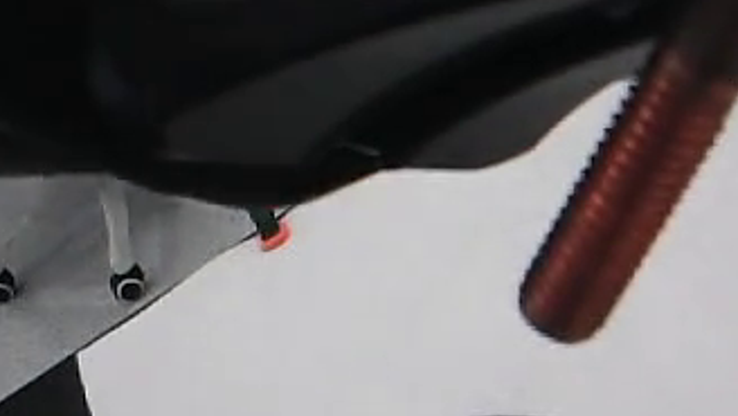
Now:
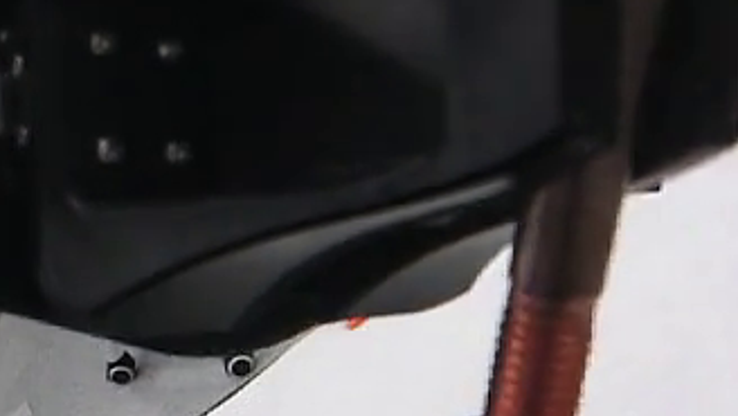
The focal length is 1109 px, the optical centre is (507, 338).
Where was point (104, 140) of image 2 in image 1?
moved
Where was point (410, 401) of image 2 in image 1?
[333, 326]
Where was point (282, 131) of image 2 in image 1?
moved
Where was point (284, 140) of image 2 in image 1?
moved
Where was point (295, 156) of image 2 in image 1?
moved
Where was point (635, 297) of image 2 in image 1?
hidden
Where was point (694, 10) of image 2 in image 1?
moved
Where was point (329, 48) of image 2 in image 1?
moved
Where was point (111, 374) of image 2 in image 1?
out of view
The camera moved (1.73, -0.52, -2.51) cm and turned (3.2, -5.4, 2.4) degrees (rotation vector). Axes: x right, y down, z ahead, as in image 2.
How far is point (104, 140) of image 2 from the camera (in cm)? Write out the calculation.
Match in image 1: it moved, so can't triangulate
Depth ≈ 11.7 cm
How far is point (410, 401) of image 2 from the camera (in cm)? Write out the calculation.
Match in image 1: (333, 326)
Lens distortion: small
With the camera's turn undone = (333, 326) rotated by (-3.2, 5.4, -2.4) degrees = (440, 393)
Parallax in x = 440 - 410 = 30 px
Pixels from centre = 440 - 507 = -67 px
Depth = (focal length · move right - pixels from centre · move ahead) / parallax = (1109 · 1.73 - (-67) · (-2.51)) / 30 = (1918.57 - 168.17) / 30 = 1750.4 / 30 = 58.3 cm
